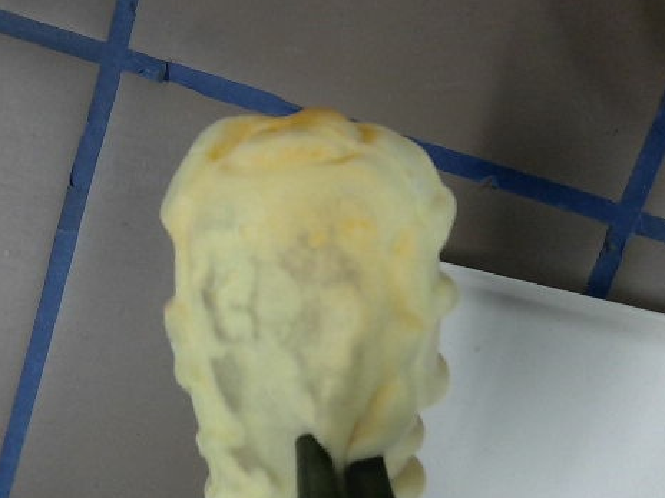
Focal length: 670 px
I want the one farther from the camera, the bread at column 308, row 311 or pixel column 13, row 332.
pixel column 13, row 332
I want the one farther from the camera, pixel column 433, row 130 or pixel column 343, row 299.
pixel column 433, row 130
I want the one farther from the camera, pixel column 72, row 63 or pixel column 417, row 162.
pixel column 72, row 63
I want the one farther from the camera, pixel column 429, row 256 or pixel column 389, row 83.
pixel column 389, row 83
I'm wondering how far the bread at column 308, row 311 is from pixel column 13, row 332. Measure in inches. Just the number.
9.2
